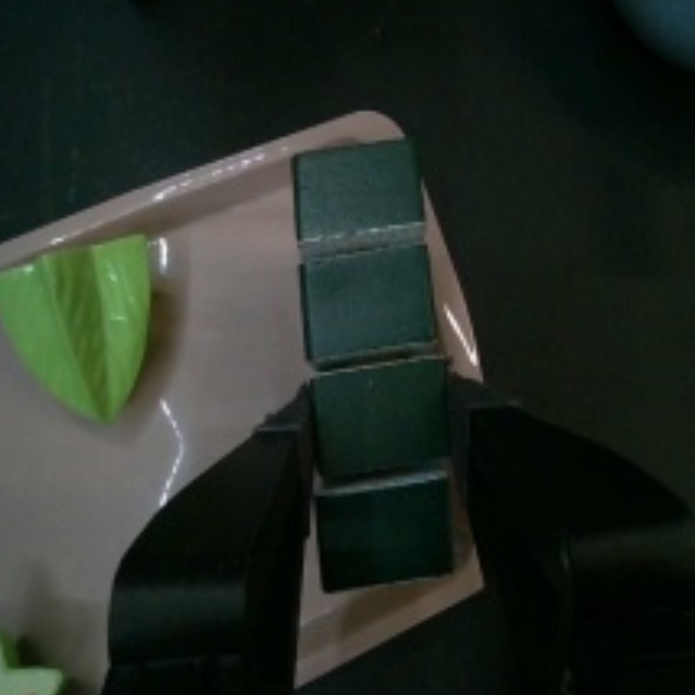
### What is the depth value of pixel (14,533)? In cm, please.
19.2 centimetres

### What is the depth value of pixel (598,171)? In cm, please.
21.6 centimetres

### What is the depth value of pixel (360,24)? In cm, please.
21.2 centimetres

### What is the depth value of pixel (494,265)? In cm, please.
21.0 centimetres

